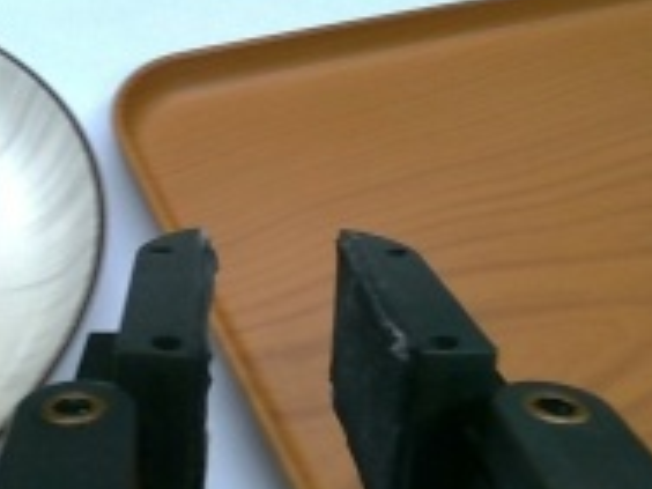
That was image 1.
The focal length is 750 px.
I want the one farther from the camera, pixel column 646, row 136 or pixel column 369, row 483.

Of pixel column 646, row 136 and pixel column 369, row 483, the more remote from the camera is pixel column 646, row 136.

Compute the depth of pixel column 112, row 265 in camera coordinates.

From the look of it, pixel column 112, row 265 is 20.4 cm from the camera.

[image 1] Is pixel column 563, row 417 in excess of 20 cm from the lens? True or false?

False.

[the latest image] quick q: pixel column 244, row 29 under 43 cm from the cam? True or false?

True.

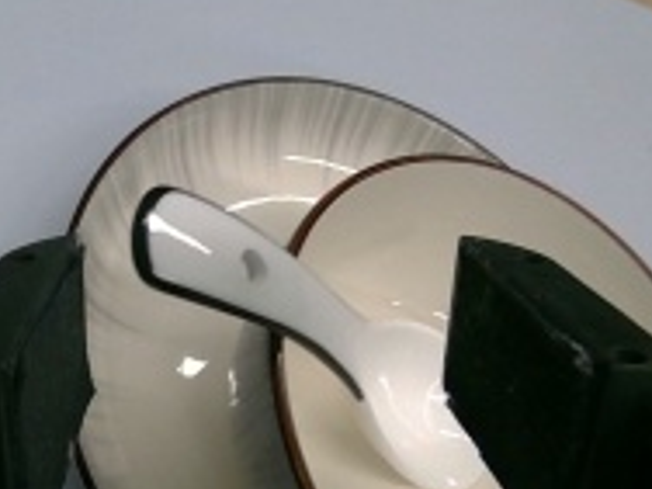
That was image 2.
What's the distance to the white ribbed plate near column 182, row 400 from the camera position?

The distance between the lens and the white ribbed plate near column 182, row 400 is 18.2 cm.

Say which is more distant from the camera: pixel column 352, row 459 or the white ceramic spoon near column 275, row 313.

Ranking pixel column 352, row 459 and the white ceramic spoon near column 275, row 313 by depth, the farther comes out as pixel column 352, row 459.

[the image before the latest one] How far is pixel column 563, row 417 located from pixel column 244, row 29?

The Euclidean distance from pixel column 563, row 417 to pixel column 244, row 29 measures 23.7 cm.

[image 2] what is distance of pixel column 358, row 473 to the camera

From the look of it, pixel column 358, row 473 is 19.2 cm from the camera.

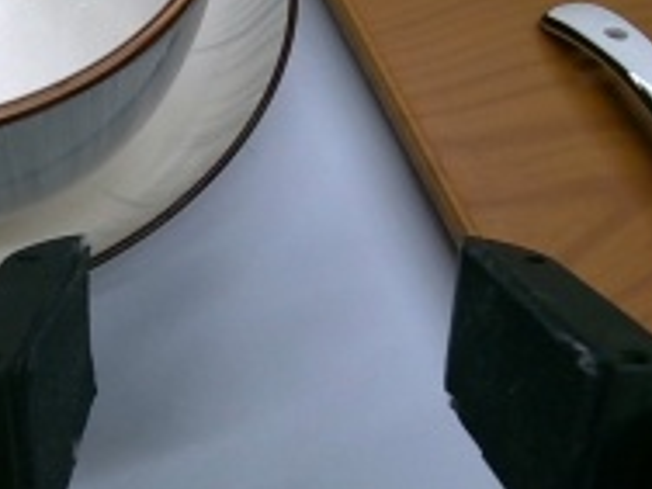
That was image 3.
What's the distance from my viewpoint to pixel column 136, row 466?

Pixel column 136, row 466 lies at roughly 13.0 cm from the camera.

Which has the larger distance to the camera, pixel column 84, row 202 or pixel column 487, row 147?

Measured from the camera, the farther of pixel column 84, row 202 and pixel column 487, row 147 is pixel column 487, row 147.

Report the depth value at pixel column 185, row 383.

The scene depth at pixel column 185, row 383 is 14.0 cm.

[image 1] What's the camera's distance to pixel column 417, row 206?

Pixel column 417, row 206 has a depth from the camera of 23.8 cm.

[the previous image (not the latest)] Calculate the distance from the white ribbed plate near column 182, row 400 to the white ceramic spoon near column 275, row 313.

The distance from the white ribbed plate near column 182, row 400 to the white ceramic spoon near column 275, row 313 is 6.6 cm.

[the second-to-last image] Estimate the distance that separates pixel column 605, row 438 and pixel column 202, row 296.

The distance from pixel column 605, row 438 to pixel column 202, row 296 is 6.1 cm.

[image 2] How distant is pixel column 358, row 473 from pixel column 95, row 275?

As the crow flies, pixel column 95, row 275 to pixel column 358, row 473 is 8.3 cm.

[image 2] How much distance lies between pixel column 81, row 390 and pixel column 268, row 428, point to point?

Pixel column 81, row 390 and pixel column 268, row 428 are 4.2 cm apart.

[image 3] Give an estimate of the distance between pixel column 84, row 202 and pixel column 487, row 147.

The distance from pixel column 84, row 202 to pixel column 487, row 147 is 10.1 cm.

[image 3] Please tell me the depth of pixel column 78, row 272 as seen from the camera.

From the lens, pixel column 78, row 272 is about 9.2 cm away.

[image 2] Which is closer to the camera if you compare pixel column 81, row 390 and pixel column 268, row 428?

Looking at pixel column 81, row 390 and pixel column 268, row 428, the camera sits closer to pixel column 81, row 390.

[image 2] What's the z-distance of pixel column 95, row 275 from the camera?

Measured from the camera, pixel column 95, row 275 is 17.8 cm away.

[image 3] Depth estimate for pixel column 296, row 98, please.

The z-distance from the camera to pixel column 296, row 98 is 18.7 cm.

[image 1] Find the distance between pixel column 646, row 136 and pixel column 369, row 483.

Measured point to point, pixel column 646, row 136 and pixel column 369, row 483 are 23.2 cm apart.

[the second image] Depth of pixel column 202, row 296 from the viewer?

Seen from the camera, pixel column 202, row 296 lies at a depth of 11.7 cm.

